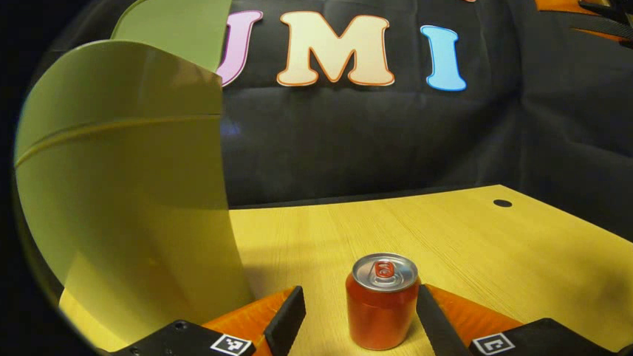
- Which one is more distant from the lens: the upright pop can @ 381,301 or the point at 201,129?
1) the upright pop can @ 381,301 2) the point at 201,129
- 2)
- Distance of the point at 451,101 from the lens?
1) 115.2 cm 2) 420.9 cm 3) 220.2 cm 4) 60.3 cm
- 4)
- In terms of distance from the camera, does the point at 525,76 exceed the point at 230,260?
1) No 2) Yes
- 2)
